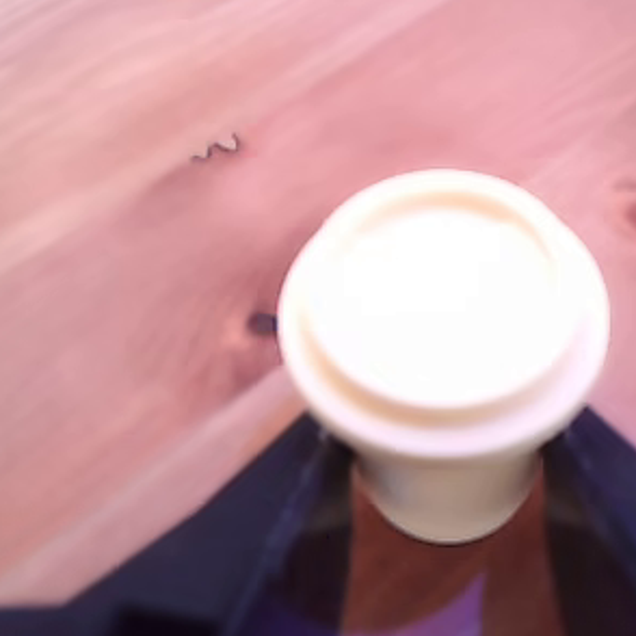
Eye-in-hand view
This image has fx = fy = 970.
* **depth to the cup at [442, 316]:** 103 mm.
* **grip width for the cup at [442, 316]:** 33 mm.
